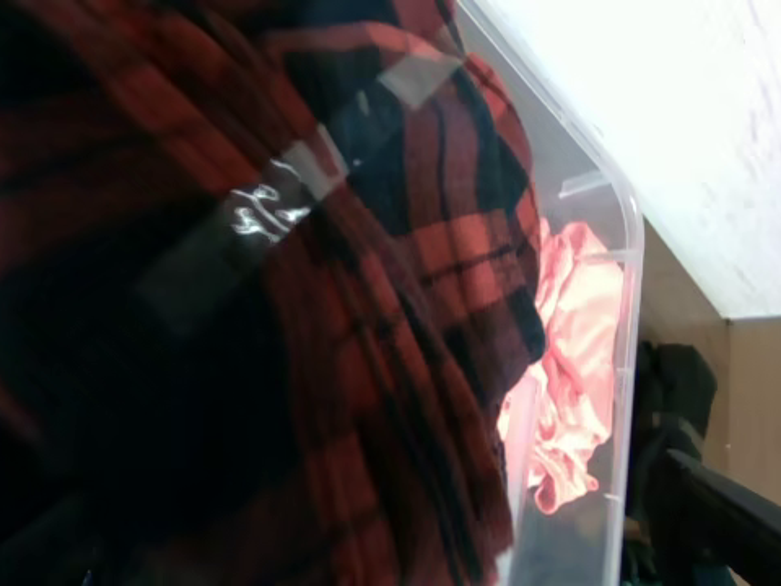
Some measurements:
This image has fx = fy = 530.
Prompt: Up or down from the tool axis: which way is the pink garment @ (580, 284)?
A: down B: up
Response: A

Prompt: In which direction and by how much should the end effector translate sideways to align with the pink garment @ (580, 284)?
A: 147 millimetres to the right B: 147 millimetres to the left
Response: A

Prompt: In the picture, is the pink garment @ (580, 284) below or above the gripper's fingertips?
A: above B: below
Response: A

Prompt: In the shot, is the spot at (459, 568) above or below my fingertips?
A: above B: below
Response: B

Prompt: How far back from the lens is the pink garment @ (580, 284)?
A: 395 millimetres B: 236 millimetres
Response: A

